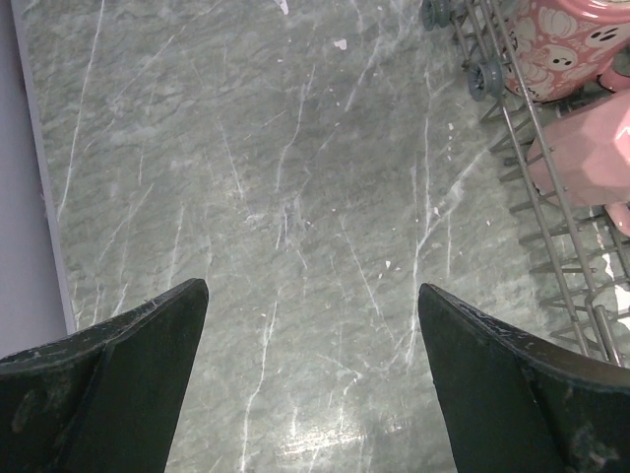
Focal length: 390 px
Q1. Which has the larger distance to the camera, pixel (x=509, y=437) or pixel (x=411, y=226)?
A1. pixel (x=411, y=226)

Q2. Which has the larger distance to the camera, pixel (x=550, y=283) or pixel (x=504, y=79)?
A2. pixel (x=550, y=283)

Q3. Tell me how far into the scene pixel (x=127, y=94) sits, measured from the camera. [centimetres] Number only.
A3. 39.4

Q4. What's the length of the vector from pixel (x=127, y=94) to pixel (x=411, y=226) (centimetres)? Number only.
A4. 31.7

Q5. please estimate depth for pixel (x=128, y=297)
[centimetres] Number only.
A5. 37.6

